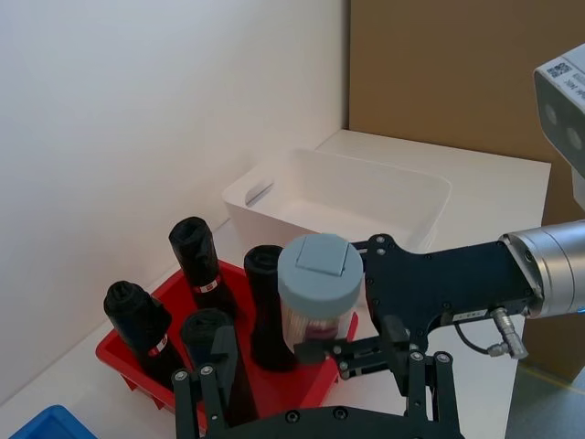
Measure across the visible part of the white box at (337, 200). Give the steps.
Real size: about 33.2 cm
Edges: (224, 200), (446, 201)
Size in the image = sqrt((446 - 224)^2 + (201 - 200)^2) = 222 px
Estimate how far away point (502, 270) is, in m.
0.230
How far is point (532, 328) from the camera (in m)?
0.987
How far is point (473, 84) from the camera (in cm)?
78.3
